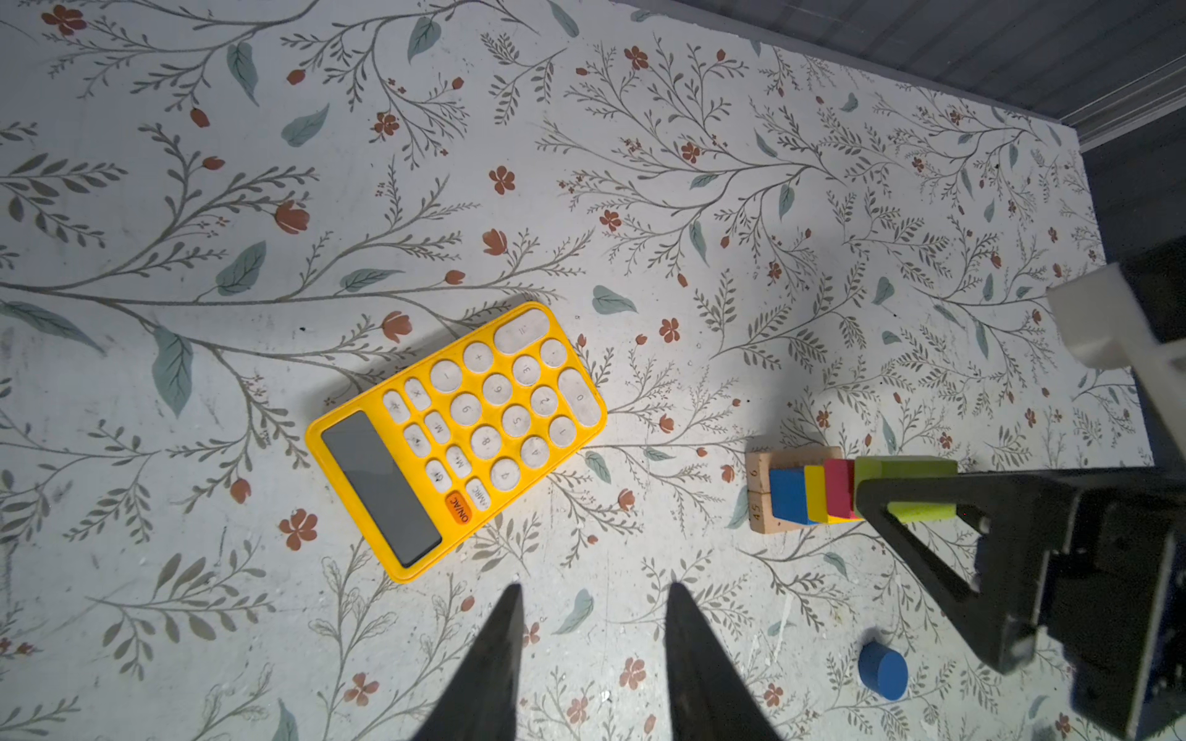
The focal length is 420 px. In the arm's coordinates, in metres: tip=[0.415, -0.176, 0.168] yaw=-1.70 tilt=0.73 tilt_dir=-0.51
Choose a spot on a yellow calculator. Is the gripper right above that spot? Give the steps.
Yellow calculator: pixel (456, 436)
Going straight down, the gripper lands at: (505, 522)
Gap right in the image ≈ -0.029 m
Gap up in the image ≈ 0.044 m
Image right, in the arm's axes = (cos(yaw), sin(yaw)) = (cos(-1.70), sin(-1.70)) = (-0.129, -0.992)
Image up, in the arm's axes = (-sin(yaw), cos(yaw)) = (0.992, -0.129)
Move = gap right × image right + gap up × image up = -0.029 × (-0.129, -0.992) + 0.044 × (0.992, -0.129) = (0.047, 0.023) m
New position = tip + move = (0.415, -0.176) + (0.047, 0.023) = (0.462, -0.153) m
Length of the move = √(0.047² + 0.023²) = 0.052 m
Lined up (within 0.02 m)? 0.052 ≥ 0.02, so no
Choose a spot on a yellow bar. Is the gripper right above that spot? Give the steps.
Yellow bar: pixel (816, 494)
Going straight down, the gripper lands at: (505, 522)
Gap right in the image ≈ 0.174 m
Gap up in the image ≈ 0.013 m
Image right, in the arm's axes = (cos(yaw), sin(yaw)) = (cos(-1.70), sin(-1.70)) = (-0.129, -0.992)
Image up, in the arm's axes = (-sin(yaw), cos(yaw)) = (0.992, -0.129)
Move = gap right × image right + gap up × image up = 0.174 × (-0.129, -0.992) + 0.013 × (0.992, -0.129) = (-0.010, -0.174) m
New position = tip + move = (0.415, -0.176) + (-0.010, -0.174) = (0.405, -0.350) m
Length of the move = √((-0.010)² + (-0.174)²) = 0.174 m
Lined up (within 0.02 m)? 0.174 ≥ 0.02, so no
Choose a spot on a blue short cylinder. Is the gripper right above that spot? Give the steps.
Blue short cylinder: pixel (884, 670)
Going straight down, the gripper lands at: (505, 522)
Gap right in the image ≈ 0.264 m
Gap up in the image ≈ -0.104 m
Image right, in the arm's axes = (cos(yaw), sin(yaw)) = (cos(-1.70), sin(-1.70)) = (-0.129, -0.992)
Image up, in the arm's axes = (-sin(yaw), cos(yaw)) = (0.992, -0.129)
Move = gap right × image right + gap up × image up = 0.264 × (-0.129, -0.992) + (-0.104) × (0.992, -0.129) = (-0.137, -0.248) m
New position = tip + move = (0.415, -0.176) + (-0.137, -0.248) = (0.278, -0.424) m
Length of the move = √((-0.137)² + (-0.248)²) = 0.283 m
Lined up (within 0.02 m)? 0.283 ≥ 0.02, so no
